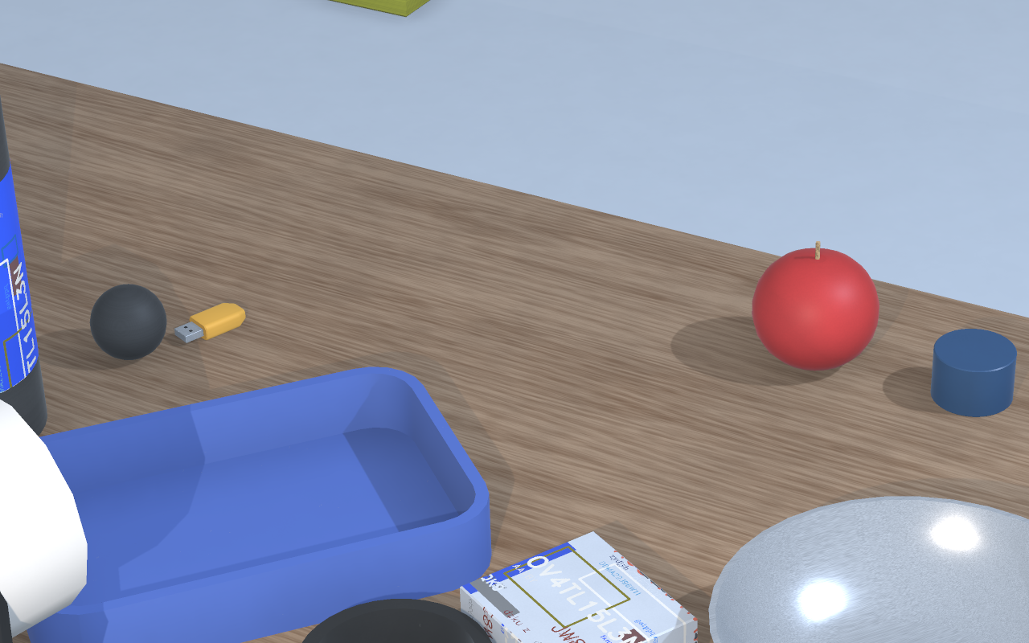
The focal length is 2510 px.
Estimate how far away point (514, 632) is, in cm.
114.4
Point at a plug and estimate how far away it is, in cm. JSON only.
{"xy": [211, 322], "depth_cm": 142.9}
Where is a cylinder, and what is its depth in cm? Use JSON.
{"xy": [973, 372], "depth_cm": 132.8}
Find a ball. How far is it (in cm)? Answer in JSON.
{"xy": [128, 321], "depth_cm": 138.9}
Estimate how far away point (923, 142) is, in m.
3.405
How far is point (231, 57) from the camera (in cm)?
370.0
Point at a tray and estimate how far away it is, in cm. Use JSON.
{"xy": [268, 511], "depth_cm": 128.1}
